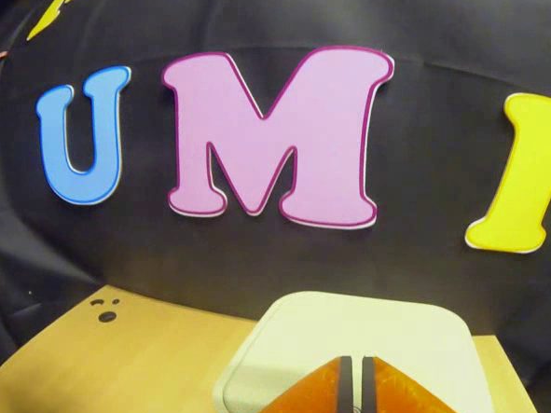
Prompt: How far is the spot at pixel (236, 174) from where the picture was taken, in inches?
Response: The spot at pixel (236, 174) sits about 18.0 in away.

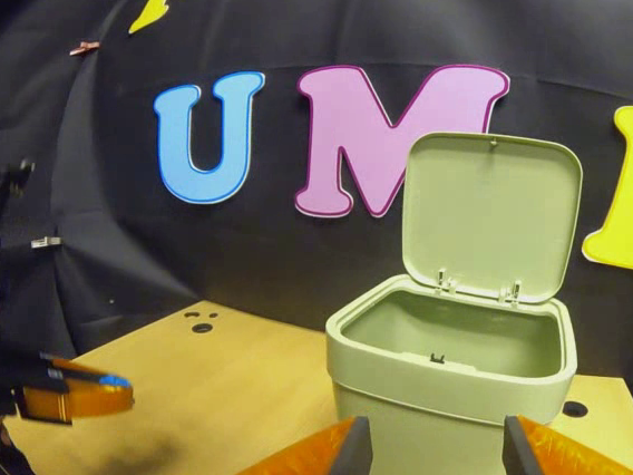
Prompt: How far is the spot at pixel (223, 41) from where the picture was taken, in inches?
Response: The spot at pixel (223, 41) sits about 25.2 in away.

